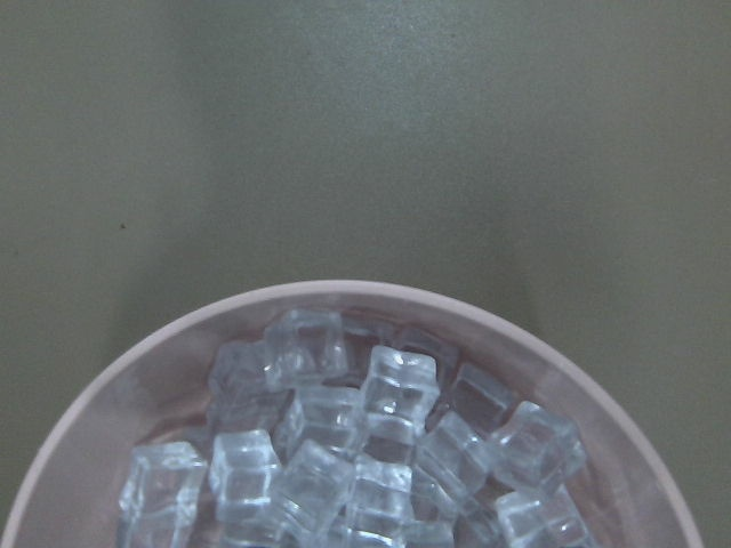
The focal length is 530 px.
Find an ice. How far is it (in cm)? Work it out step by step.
Location: (539, 450)
Endpoints: (506, 483), (565, 419)
Span in the image = sqrt((565 - 506)^2 + (483 - 419)^2) = 87 px
Actual span: about 2.9 cm
Distance from the camera = focal length * actual span / span in the image = 530 * 2.9 / 87 = 17.7 cm
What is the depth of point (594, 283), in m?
0.236
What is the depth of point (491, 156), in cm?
24.0
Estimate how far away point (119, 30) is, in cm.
25.5
